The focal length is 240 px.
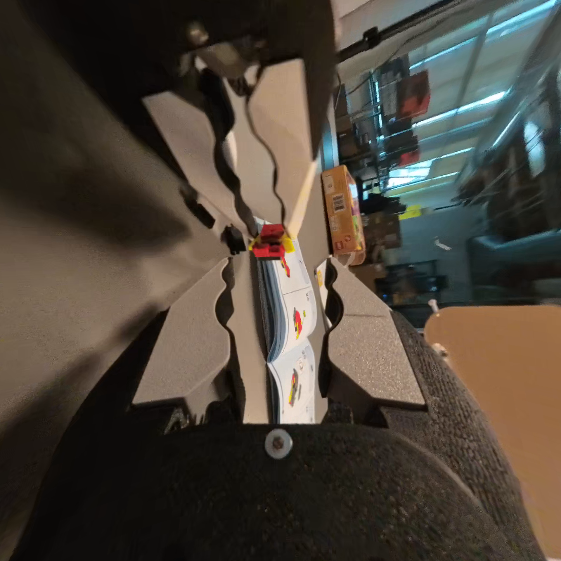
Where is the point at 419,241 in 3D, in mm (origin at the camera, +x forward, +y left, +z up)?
(4933, -2918, 824)

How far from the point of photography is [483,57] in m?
3.320

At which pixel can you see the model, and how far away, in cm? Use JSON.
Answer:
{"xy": [270, 242], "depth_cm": 16.9}

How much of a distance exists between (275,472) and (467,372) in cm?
46.5

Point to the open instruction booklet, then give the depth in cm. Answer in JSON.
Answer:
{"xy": [296, 318], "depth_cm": 22.9}

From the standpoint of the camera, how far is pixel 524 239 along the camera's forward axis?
12.232 ft

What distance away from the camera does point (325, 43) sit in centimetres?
8.4

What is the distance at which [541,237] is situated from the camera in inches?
134.39

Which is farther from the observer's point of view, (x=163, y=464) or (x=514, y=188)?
(x=514, y=188)

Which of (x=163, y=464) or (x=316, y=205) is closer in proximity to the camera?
(x=163, y=464)

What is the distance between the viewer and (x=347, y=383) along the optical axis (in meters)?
0.067

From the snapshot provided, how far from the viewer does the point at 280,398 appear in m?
0.213

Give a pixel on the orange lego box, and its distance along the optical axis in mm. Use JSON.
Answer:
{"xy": [343, 212], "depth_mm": 438}

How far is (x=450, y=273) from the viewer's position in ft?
15.216

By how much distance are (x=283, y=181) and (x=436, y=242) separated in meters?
5.659

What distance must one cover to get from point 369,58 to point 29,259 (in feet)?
12.547

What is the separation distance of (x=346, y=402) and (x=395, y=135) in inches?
198.43

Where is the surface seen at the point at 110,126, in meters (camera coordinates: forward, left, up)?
(0.113, 0.082, 0.074)

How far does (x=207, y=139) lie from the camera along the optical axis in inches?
4.44

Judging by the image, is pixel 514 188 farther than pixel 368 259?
Yes
